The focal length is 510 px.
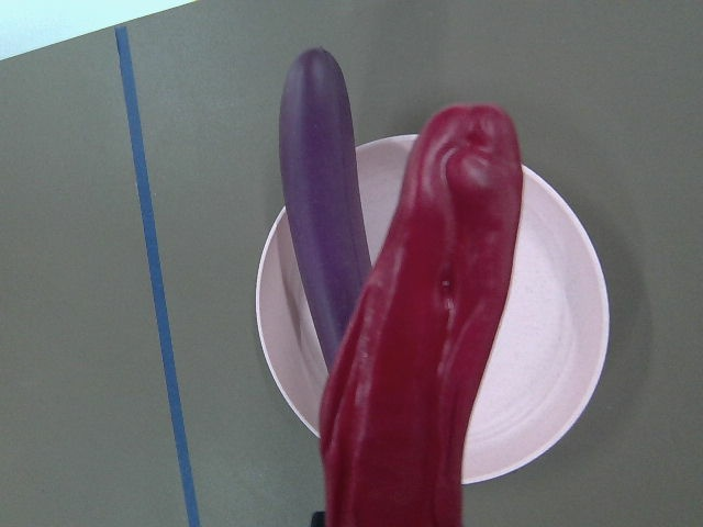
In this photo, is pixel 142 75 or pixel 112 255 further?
pixel 112 255

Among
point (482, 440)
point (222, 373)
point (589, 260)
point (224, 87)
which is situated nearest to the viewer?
point (589, 260)

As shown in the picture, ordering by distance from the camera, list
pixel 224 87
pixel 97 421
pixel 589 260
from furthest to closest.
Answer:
pixel 97 421 > pixel 224 87 > pixel 589 260

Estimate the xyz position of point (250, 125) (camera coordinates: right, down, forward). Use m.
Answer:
(-0.067, -0.094, 0.342)

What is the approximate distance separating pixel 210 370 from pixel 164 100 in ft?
0.646

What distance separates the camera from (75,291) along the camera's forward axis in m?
0.407

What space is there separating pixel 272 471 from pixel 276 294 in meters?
0.136

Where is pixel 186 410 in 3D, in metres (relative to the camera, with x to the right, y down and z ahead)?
(-0.125, 0.109, 0.385)

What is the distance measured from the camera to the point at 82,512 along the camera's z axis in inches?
16.95

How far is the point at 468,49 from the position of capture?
0.293 metres

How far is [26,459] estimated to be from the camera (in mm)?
445

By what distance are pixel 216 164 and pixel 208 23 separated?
0.094 metres

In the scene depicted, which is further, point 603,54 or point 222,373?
point 222,373

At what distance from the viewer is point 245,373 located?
36.5 cm

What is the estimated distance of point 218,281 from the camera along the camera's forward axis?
14.33 inches

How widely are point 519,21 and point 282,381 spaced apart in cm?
25.3

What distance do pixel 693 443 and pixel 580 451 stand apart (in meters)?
0.059

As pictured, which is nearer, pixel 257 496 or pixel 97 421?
pixel 257 496

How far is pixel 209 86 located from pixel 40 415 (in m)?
0.314

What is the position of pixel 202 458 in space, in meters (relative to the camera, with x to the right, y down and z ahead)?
(-0.112, 0.146, 0.385)

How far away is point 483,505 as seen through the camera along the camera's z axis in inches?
12.61

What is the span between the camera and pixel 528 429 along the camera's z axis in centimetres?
29.0

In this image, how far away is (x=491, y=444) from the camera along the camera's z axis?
0.985 ft
